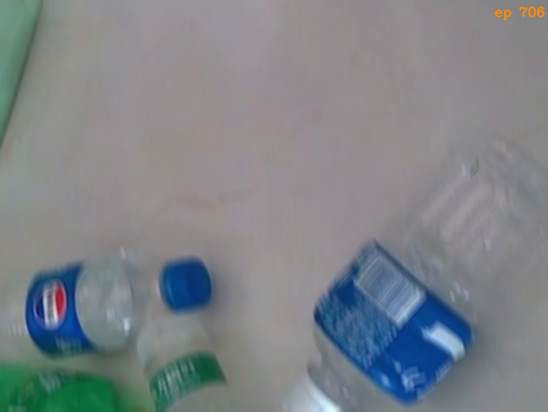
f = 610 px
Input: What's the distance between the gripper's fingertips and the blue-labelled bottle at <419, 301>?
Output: 17.2 centimetres.
